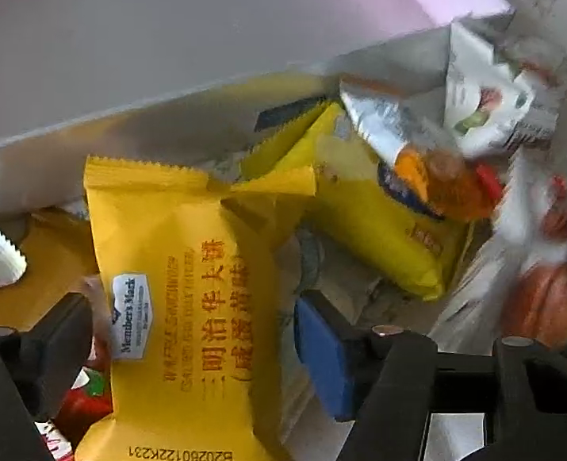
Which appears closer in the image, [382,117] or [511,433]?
[511,433]

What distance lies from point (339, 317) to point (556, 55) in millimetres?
213

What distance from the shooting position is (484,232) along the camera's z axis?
233 millimetres

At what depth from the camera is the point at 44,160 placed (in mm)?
186

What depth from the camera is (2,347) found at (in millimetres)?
92

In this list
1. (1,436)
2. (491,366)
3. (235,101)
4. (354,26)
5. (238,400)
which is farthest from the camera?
(354,26)

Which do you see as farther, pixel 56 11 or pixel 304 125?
pixel 56 11

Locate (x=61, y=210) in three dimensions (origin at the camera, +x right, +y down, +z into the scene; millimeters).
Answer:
(-83, -7, 213)

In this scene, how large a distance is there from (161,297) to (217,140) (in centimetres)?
10.4

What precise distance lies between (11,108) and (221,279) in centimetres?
14.8

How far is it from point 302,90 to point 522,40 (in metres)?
0.114

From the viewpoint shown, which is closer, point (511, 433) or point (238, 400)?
point (511, 433)

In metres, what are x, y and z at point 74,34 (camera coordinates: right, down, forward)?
(-0.096, -0.090, 0.252)

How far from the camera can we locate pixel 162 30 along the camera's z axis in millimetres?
265

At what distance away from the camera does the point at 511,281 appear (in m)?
0.146

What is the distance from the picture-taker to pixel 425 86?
27.3cm

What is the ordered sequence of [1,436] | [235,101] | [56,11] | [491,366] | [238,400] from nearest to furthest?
[1,436] < [491,366] < [238,400] < [235,101] < [56,11]

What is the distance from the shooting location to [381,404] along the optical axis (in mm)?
83

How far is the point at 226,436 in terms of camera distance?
0.396 feet

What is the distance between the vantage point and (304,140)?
0.216 m

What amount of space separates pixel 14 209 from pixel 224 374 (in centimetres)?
11.9

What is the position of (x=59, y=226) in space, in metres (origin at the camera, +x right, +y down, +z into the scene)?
(-0.081, 0.000, 0.206)
